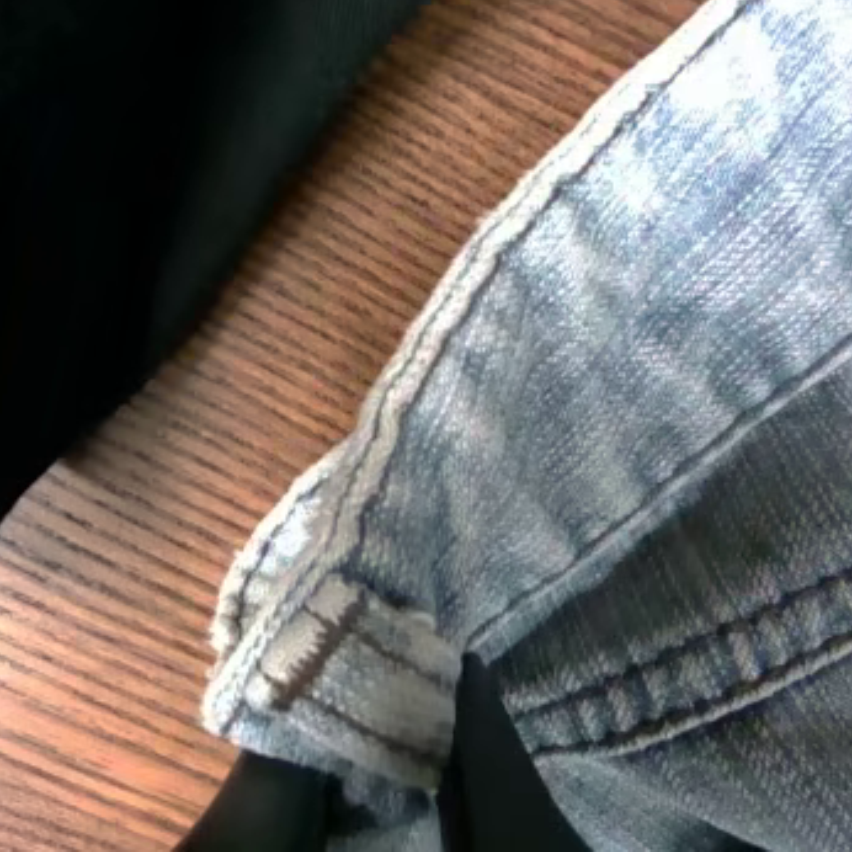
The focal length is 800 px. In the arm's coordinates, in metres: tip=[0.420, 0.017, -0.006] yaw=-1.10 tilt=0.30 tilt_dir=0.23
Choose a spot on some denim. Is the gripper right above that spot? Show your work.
Denim: at (749, 474)
Where the gripper would land: (385, 693)
Error right in the image ≈ 0.045 m
Error up in the image ≈ 0.027 m
Image right, in the arm's axes = (cos(yaw), sin(yaw)) = (cos(-1.10), sin(-1.10)) = (0.454, -0.891)
Image up, in the arm's axes = (-sin(yaw), cos(yaw)) = (0.891, 0.454)
Move = error right × image right + error up × image up = 0.045 × (0.454, -0.891) + 0.027 × (0.891, 0.454) = (0.044, -0.028) m
Goal = tip + move = (0.420, 0.017) + (0.044, -0.028) = (0.464, -0.011) m
Length of the move = √(0.044² + (-0.028)²) = 0.052 m
Lined up (within 0.02 m)? 0.052 ≥ 0.02, so no
